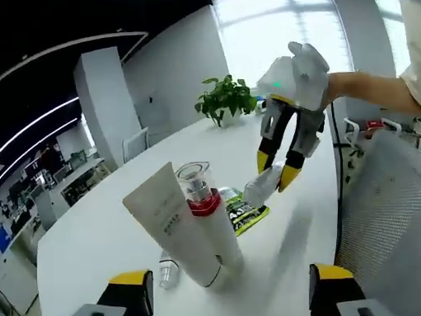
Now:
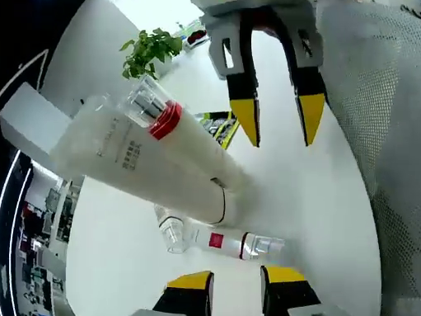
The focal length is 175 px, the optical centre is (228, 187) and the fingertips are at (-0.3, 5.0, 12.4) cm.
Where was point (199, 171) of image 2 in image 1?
[210, 247]
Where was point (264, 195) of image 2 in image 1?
[247, 285]
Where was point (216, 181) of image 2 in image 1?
[218, 258]
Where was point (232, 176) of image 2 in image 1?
[231, 258]
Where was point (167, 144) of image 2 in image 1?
[198, 222]
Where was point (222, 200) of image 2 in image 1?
[216, 272]
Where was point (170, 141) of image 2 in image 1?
[201, 221]
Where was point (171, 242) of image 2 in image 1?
[162, 279]
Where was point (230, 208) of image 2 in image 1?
[218, 280]
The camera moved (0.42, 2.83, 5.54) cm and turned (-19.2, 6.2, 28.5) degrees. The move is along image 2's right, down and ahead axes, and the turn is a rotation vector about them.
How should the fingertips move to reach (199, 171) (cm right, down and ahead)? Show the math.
Match in image 1: (210, 247)
Lens distortion: too large to triangulate
Depth by eye ≈ 16.5 cm
Right of the camera = (x - centre x) * depth / focal length = (199 - 228) * 16.5 / 175 = -2.7 cm
Down from the camera = (y - centre y) * depth / focal length = (171 - 187) * 16.5 / 175 = -1.5 cm
From the fingertips = (right, down, depth) - fingertips = (-2.7, -1.5, 16.5) - (-0.3, 5.0, 12.4) = (-2.4, -6.5, 4.1) cm
Would closing now pinch that exact spot? no
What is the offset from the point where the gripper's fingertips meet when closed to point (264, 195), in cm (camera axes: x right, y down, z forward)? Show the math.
Match in image 1: (247, 285)
Lens distortion: too large to triangulate
Depth by eye ≈ 19.8 cm
Right of the camera = (x - centre x) * depth / focal length = (264 - 228) * 19.8 / 175 = 4.1 cm
Down from the camera = (y - centre y) * depth / focal length = (195 - 187) * 19.8 / 175 = 0.9 cm
From the fingertips = (right, down, depth) - fingertips = (4.1, 0.9, 19.8) - (-0.3, 5.0, 12.4) = (4.4, -4.1, 7.4) cm
Would closing now pinch that exact spot? no
